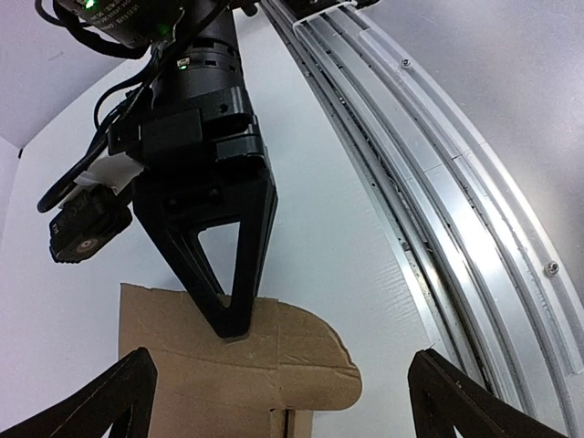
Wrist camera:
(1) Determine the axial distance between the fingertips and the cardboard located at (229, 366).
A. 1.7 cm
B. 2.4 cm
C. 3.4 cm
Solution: C
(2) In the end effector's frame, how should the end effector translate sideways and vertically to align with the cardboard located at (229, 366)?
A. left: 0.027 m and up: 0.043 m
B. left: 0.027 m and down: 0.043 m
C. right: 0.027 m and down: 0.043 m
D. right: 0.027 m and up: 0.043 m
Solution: B
